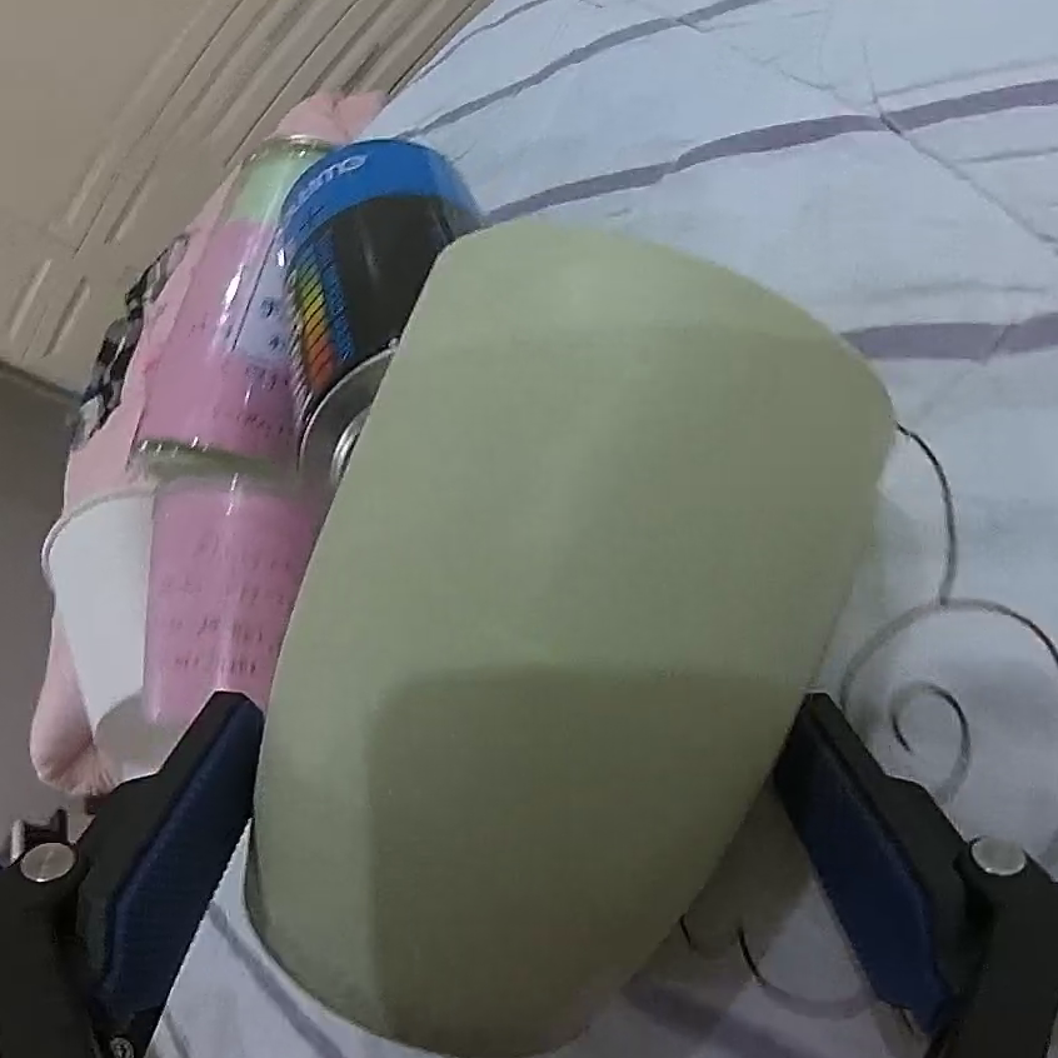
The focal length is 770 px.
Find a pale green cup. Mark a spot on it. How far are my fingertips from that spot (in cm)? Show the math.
Where the fingertips would meet: at (522, 714), depth ≈ 12.9 cm
Pale green cup: at (554, 620), depth ≈ 8.2 cm
Forward = object depth - fingertip depth = 8.2 - 12.9 = -4.7 cm
Right of the fingertips ≈ 0.3 cm
Down from the fingertips ≈ -2.4 cm
Total distance = sqrt(forward^2 + right^2 + down^2) = sqrt((-4.7)^2 + 0.3^2 + (-2.4)^2) = 5.3 cm
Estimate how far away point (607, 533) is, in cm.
8.2
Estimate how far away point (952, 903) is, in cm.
6.4
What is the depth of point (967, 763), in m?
0.10
